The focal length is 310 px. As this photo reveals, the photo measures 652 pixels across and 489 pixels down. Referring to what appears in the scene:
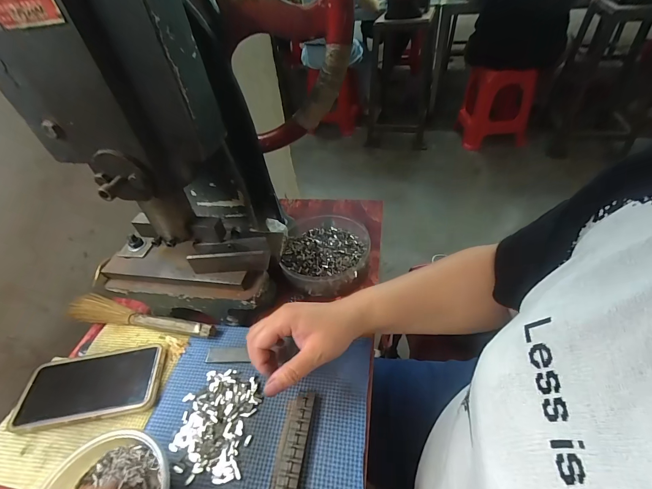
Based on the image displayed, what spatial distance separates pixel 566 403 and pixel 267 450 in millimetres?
261

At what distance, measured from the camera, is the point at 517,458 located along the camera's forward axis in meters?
0.194

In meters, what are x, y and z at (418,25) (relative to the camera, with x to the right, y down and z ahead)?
(0.577, -1.366, 1.965)

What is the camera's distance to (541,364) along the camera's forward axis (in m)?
0.207

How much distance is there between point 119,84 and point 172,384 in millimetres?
316

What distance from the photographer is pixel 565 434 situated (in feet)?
0.590

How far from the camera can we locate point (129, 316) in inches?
16.99

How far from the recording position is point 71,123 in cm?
27.3

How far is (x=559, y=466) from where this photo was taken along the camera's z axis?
17.2cm

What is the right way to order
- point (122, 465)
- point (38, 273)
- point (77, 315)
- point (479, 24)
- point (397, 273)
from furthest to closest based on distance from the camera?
point (479, 24) > point (397, 273) > point (38, 273) > point (77, 315) > point (122, 465)

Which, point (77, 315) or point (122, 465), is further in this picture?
point (77, 315)

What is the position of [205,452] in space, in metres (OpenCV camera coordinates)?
(-0.119, 0.205, 0.310)

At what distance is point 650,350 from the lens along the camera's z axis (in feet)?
0.551

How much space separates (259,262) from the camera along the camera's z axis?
0.369 m

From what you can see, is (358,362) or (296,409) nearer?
(296,409)

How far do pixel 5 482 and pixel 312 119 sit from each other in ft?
1.829

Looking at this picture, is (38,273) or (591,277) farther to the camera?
(38,273)

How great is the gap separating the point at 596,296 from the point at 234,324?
37.0cm

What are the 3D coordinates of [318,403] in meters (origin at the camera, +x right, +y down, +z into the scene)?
(-0.008, 0.170, 0.336)

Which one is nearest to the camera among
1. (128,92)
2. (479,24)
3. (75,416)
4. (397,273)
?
(128,92)

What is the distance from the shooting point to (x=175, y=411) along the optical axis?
0.346 metres

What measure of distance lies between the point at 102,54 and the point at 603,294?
0.377 m
